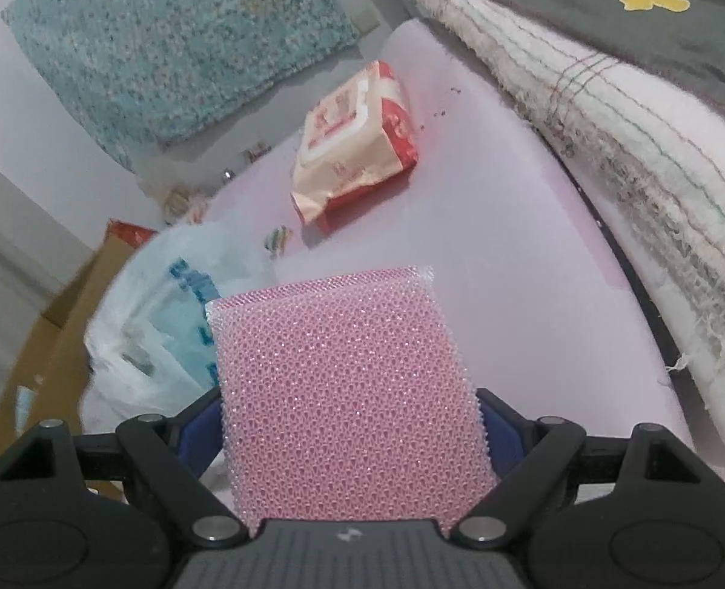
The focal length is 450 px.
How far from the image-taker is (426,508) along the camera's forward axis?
4.00 inches

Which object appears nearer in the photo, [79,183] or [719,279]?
[719,279]

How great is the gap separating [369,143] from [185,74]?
162.8 cm

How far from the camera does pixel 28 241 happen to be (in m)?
1.371

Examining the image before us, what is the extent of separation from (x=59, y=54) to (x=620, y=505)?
84.49 inches

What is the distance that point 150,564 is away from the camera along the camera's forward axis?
0.155 feet

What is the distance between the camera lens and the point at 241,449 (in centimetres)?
10.9

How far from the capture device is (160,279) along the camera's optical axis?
30.5cm

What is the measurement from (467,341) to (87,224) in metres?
1.713

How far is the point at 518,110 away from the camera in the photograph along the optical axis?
0.258 metres

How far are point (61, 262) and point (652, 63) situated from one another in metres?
1.823

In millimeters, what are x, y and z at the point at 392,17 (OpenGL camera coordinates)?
(118, 1057, -1481)

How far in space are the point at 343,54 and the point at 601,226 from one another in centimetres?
167.8

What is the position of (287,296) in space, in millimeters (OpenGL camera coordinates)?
(-22, 0, -129)

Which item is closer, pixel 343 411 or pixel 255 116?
pixel 343 411

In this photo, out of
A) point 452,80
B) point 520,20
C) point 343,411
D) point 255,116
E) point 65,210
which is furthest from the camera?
point 255,116

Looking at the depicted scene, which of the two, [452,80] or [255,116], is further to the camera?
[255,116]

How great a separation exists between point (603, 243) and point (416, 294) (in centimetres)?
10.8

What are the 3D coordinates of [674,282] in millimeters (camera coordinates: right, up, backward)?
(115, 5, -137)

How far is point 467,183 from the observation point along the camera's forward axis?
0.265 metres

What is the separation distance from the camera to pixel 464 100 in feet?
1.028

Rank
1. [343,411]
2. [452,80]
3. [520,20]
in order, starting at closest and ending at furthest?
[343,411] → [520,20] → [452,80]

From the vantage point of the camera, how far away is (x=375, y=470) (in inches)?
4.17
